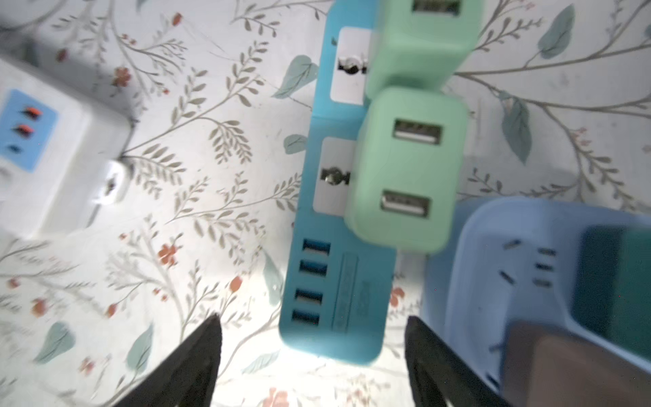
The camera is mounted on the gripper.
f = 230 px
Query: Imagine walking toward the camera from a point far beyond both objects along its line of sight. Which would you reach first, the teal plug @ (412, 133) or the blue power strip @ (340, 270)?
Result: The blue power strip
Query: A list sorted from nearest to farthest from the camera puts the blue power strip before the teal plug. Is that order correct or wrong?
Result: Wrong
